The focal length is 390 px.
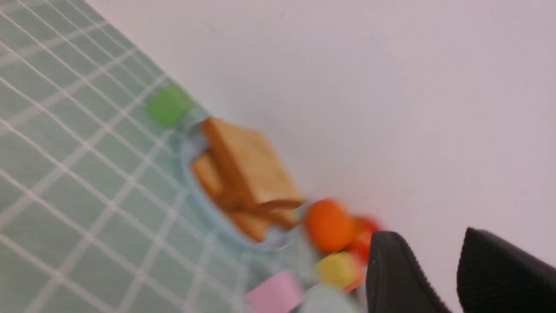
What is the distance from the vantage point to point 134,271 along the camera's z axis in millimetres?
286

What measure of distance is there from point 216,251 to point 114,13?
343 millimetres

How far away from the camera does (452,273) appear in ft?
2.310

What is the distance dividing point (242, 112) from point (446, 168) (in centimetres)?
32.6

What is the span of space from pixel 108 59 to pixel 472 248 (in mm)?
443

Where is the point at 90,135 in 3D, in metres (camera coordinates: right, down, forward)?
(-0.165, -0.023, 0.342)

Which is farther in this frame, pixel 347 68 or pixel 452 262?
pixel 452 262

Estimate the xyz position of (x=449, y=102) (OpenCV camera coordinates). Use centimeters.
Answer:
(24.2, -8.4, 56.2)

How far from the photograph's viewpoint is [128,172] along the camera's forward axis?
13.73 inches

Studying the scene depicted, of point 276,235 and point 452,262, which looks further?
point 452,262

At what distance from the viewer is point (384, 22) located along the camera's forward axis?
51.5 centimetres

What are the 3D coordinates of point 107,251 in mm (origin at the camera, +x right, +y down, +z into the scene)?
(-122, 63, 278)

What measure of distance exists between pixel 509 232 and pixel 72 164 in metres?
0.663

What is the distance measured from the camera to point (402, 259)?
0.097 metres

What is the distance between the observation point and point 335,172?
0.615 meters

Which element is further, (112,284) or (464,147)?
(464,147)

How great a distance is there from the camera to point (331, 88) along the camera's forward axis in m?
0.554

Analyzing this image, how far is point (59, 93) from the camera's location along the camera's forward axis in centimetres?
34.7

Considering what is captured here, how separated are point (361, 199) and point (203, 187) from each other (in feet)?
1.021

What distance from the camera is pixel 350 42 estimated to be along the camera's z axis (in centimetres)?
52.6

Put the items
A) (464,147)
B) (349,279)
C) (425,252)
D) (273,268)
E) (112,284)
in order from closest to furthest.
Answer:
(112,284)
(273,268)
(349,279)
(464,147)
(425,252)

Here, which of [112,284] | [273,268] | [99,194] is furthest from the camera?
[273,268]

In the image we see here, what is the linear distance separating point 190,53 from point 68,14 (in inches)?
5.80
